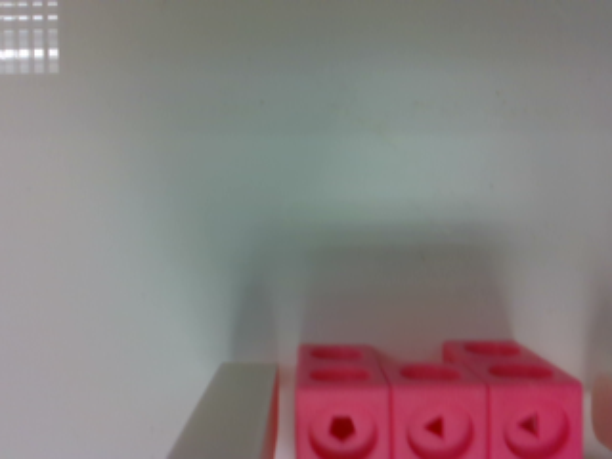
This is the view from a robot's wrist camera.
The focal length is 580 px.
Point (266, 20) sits 153 millimetres from the camera.
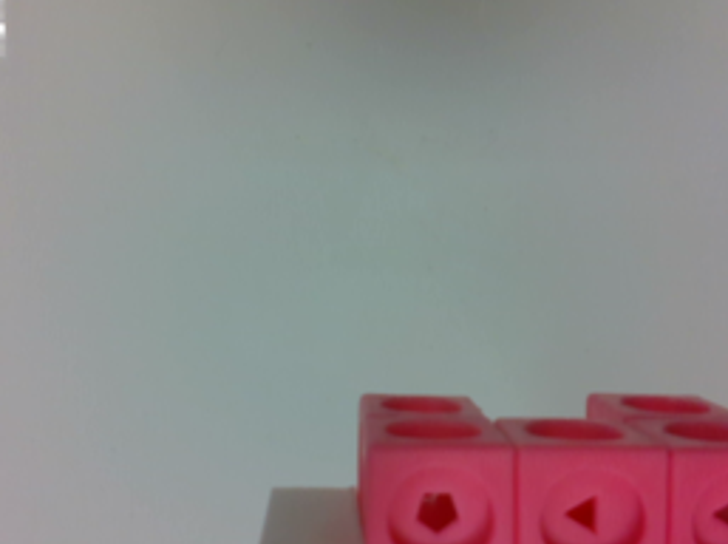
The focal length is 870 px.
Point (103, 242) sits 276 millimetres from the camera.
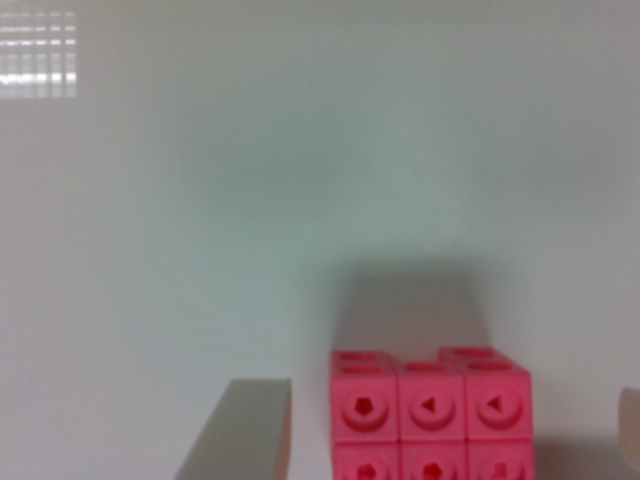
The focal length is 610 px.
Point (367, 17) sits 217 millimetres from the camera.
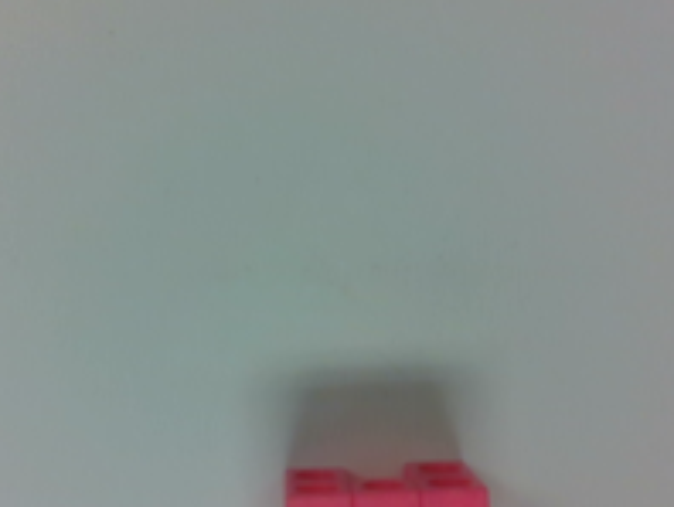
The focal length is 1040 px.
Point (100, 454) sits 330 millimetres from the camera.
